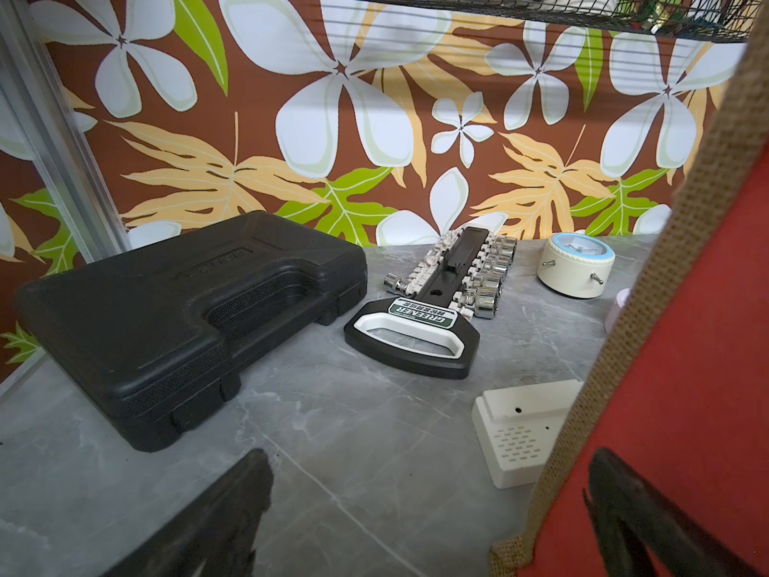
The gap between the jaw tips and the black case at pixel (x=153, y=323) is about 9.5 in.
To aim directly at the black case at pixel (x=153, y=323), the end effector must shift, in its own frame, down.
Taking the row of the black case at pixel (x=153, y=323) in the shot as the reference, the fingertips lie below it.
